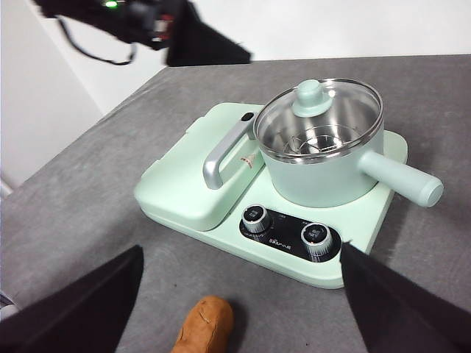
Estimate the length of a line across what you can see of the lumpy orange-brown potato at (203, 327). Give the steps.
True size: about 5.4 cm
Opposite edges: (184, 321), (229, 336)
Apparent size = sqrt((229 - 184)^2 + (336 - 321)^2) = 47 px
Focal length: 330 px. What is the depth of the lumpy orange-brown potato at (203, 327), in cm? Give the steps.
Distance = focal length * true size / apparent size = 330 * 5.4 / 47 = 37.9 cm
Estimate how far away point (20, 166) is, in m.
1.443
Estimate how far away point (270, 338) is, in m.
0.382
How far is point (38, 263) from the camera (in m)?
0.603
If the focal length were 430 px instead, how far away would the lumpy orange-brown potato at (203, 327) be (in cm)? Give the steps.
Distance = focal length * true size / apparent size = 430 * 5.4 / 47 = 49.4 cm
